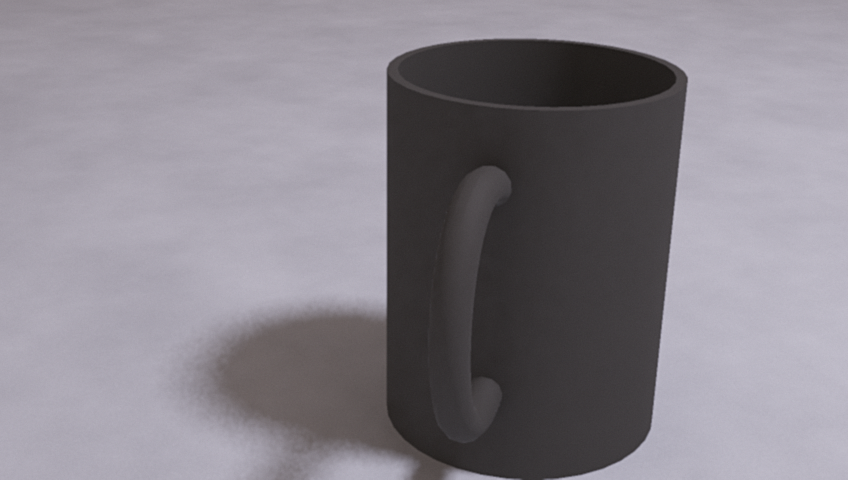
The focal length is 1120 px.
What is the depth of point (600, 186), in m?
0.276
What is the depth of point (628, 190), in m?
0.280
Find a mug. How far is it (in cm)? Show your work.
Location: (539, 250)
Edges: (386, 258), (668, 259)
Span in pixels = √((668 - 386)² + (259 - 258)²) = 282 px
True span ≈ 7.7 cm
Depth = focal length · true span / span in pixels = 1120 · 7.7 / 282 = 30.6 cm
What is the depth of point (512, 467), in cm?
30.5
